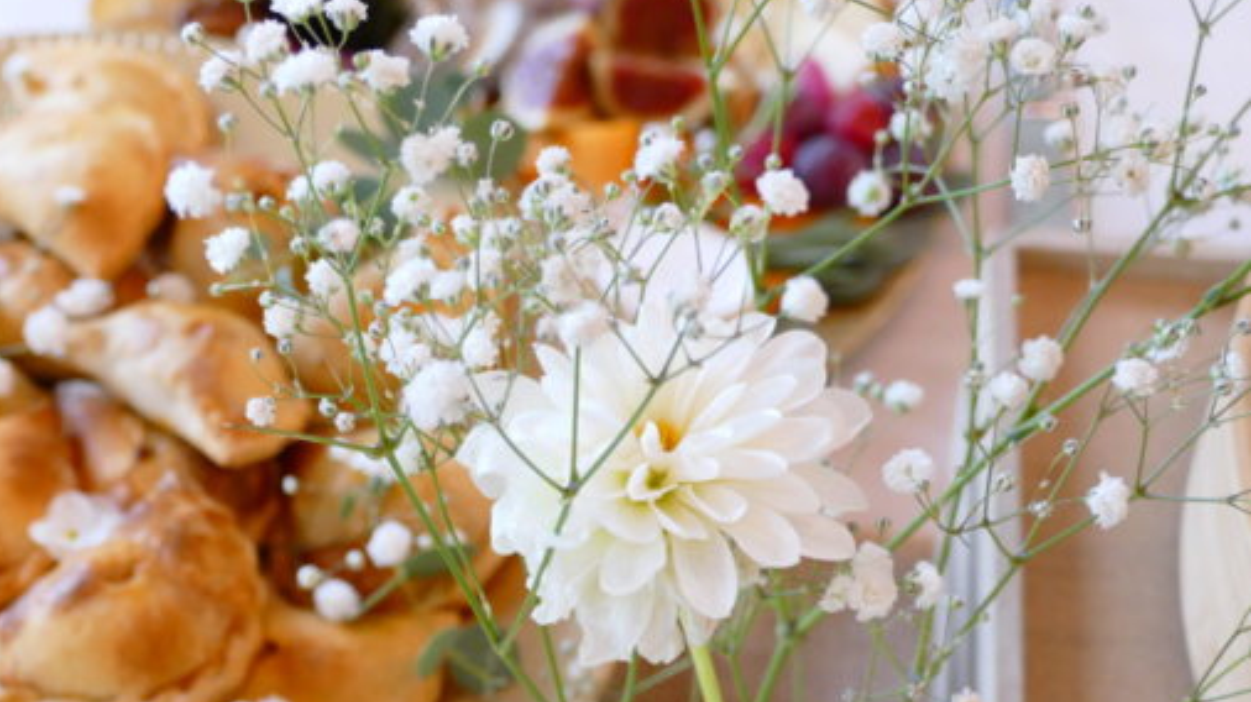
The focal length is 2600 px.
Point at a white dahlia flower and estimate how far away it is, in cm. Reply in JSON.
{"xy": [668, 475], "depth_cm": 52.5}
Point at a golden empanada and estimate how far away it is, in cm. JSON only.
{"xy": [129, 626], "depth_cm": 74.0}
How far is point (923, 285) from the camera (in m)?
0.99
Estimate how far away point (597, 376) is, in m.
0.54
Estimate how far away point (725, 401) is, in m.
0.53
